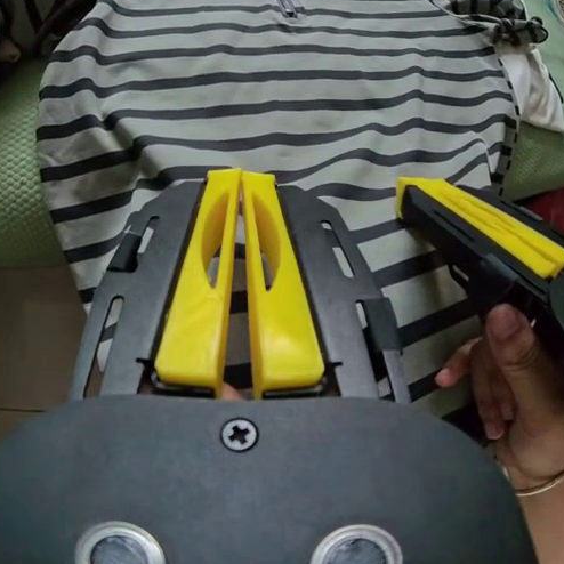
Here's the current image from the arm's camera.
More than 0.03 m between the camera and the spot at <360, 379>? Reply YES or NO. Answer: YES
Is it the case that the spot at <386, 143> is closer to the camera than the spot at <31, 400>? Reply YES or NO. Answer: YES
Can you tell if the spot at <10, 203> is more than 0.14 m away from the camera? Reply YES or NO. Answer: YES
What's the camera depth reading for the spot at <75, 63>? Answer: 0.179 m
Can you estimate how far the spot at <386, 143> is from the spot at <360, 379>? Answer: 0.253 m
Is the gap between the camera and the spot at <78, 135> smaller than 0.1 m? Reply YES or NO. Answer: NO
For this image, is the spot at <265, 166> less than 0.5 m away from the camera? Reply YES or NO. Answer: YES
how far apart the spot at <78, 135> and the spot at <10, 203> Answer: 0.085 m
